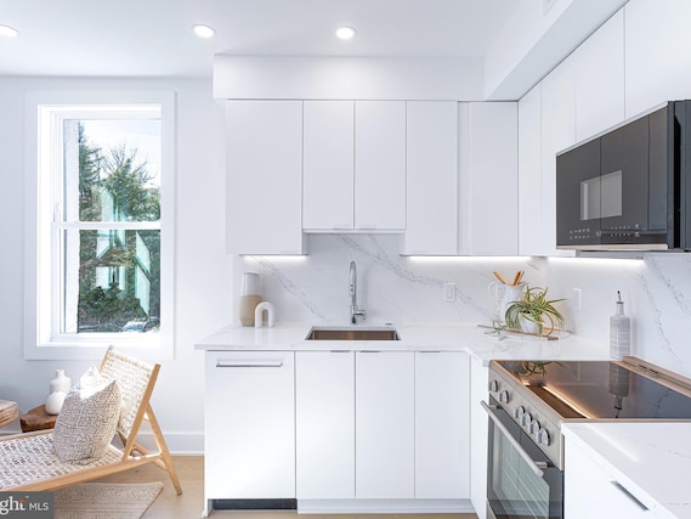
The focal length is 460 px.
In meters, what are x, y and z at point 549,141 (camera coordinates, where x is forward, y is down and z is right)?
(2.24, -0.58, 1.00)

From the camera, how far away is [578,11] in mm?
1663

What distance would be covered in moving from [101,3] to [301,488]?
253cm

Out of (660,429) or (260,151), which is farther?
(260,151)

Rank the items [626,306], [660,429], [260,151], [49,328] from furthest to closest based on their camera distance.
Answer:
1. [49,328]
2. [260,151]
3. [626,306]
4. [660,429]

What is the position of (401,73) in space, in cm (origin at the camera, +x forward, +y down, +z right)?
(269, -109, 33)

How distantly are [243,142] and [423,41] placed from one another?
3.78 feet

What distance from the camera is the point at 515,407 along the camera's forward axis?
1.64 m

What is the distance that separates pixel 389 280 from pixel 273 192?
3.06 feet

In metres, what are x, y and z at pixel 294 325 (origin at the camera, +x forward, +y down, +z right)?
(2.99, 0.42, -0.33)

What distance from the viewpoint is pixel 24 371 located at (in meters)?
3.17

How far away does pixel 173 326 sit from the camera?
3.10m

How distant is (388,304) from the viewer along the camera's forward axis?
3.01 metres

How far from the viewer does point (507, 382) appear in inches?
68.9

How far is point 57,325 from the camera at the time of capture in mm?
3270

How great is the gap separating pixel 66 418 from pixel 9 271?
1.42 metres

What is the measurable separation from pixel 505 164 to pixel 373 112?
840 millimetres

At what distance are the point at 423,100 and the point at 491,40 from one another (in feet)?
1.54

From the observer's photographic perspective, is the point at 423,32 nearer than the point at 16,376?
Yes

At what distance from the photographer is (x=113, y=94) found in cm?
312

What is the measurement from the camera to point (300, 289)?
119 inches

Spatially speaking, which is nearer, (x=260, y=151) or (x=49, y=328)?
(x=260, y=151)

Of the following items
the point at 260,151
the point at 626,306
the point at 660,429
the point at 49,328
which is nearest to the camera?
the point at 660,429
